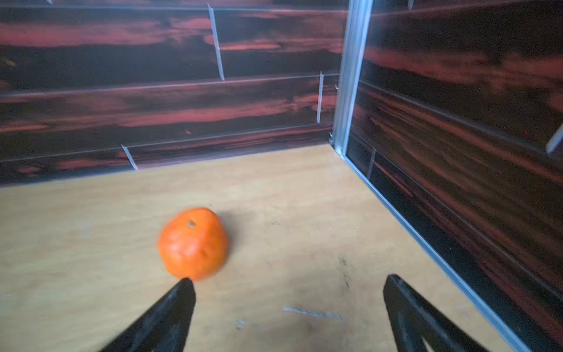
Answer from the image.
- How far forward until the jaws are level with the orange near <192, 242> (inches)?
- 3.7 inches
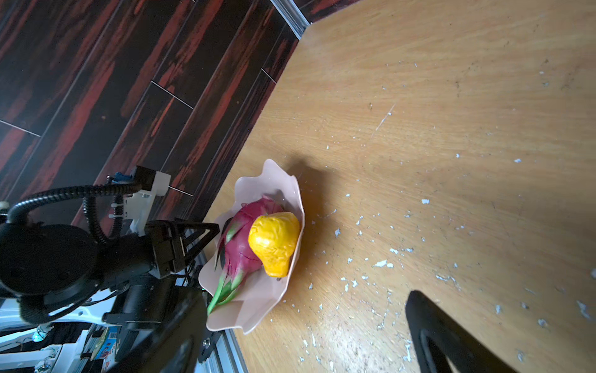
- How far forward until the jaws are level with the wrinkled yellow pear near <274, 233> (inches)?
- 5.5 inches
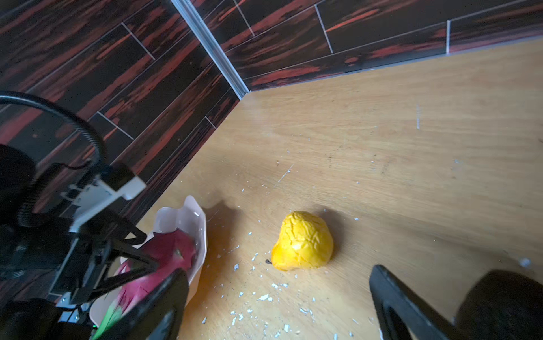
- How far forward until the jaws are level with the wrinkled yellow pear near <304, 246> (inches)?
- 3.5 inches
